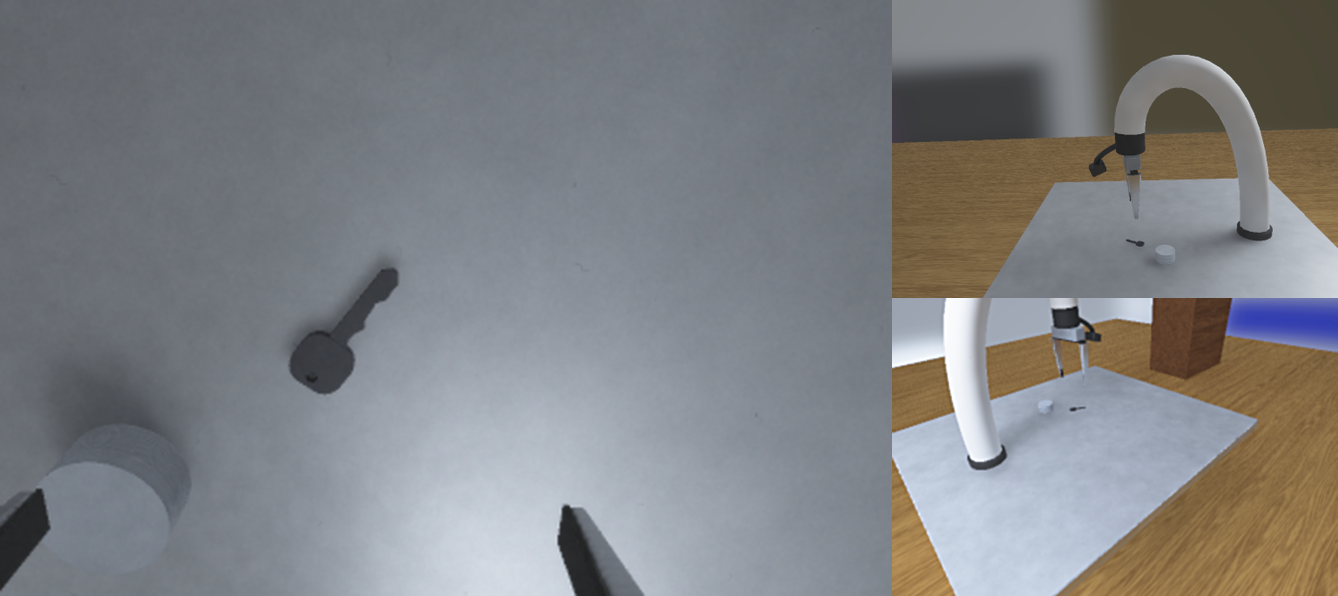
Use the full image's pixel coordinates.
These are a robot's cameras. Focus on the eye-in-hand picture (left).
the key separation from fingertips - 0.095 m
